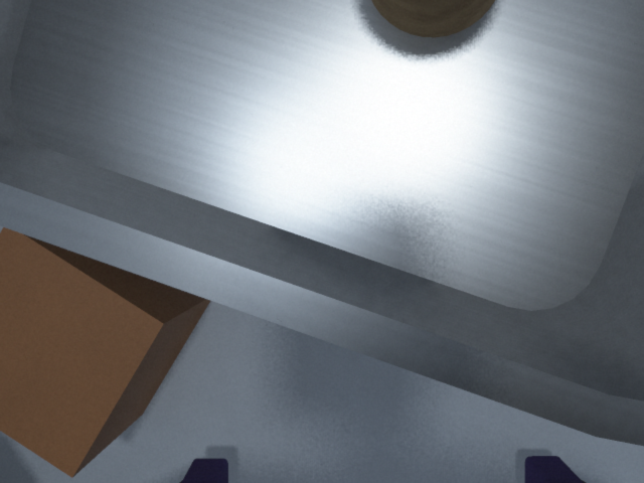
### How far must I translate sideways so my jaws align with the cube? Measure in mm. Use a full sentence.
The left/right gap between the gripper fingers and the cube measures 56 millimetres to the left.

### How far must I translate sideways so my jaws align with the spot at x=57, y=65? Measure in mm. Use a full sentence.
The left/right gap between the gripper fingers and the spot at x=57, y=65 measures 73 millimetres to the left.

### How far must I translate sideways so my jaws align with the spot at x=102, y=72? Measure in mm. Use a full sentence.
The left/right gap between the gripper fingers and the spot at x=102, y=72 measures 62 millimetres to the left.

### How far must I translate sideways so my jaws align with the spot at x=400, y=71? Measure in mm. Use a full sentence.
The left/right gap between the gripper fingers and the spot at x=400, y=71 measures 5 millimetres to the right.

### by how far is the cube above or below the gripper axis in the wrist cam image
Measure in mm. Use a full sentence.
From the hand camera's perspective, the cube is offset from the gripper centerline by 32 millimetres up.

